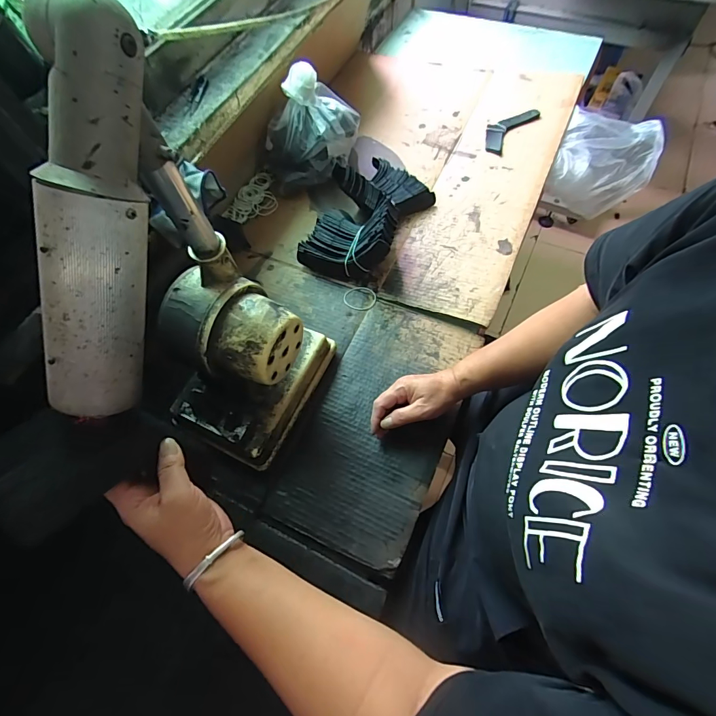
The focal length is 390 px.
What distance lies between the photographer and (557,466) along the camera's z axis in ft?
0.95

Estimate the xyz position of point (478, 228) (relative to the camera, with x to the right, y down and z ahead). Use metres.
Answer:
(0.218, -0.235, 0.702)

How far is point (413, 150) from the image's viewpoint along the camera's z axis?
0.82 meters

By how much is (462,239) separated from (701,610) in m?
0.62

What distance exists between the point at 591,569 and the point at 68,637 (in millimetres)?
566

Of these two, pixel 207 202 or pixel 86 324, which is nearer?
pixel 86 324

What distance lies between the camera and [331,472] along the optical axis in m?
0.55

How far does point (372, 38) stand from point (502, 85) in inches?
16.04

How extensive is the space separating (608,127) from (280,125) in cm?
65.9

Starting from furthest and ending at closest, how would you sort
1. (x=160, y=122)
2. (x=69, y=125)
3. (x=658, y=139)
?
(x=658, y=139) → (x=160, y=122) → (x=69, y=125)

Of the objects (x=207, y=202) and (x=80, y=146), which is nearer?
(x=80, y=146)

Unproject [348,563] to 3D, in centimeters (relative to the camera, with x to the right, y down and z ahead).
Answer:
(-1.2, 26.2, 49.5)

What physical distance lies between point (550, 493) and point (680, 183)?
80.57 inches

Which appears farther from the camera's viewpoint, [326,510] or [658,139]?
[658,139]

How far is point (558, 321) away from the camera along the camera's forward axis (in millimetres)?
455

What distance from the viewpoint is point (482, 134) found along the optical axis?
0.81 metres

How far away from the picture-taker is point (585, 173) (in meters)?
0.77

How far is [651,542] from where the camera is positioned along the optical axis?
8.09 inches

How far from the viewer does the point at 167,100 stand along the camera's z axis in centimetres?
69.1

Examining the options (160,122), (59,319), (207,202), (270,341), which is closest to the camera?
(59,319)

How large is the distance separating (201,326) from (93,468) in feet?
0.58

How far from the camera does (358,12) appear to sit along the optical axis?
88.5 cm

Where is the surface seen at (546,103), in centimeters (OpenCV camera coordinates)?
(39.6, -53.7, 81.9)
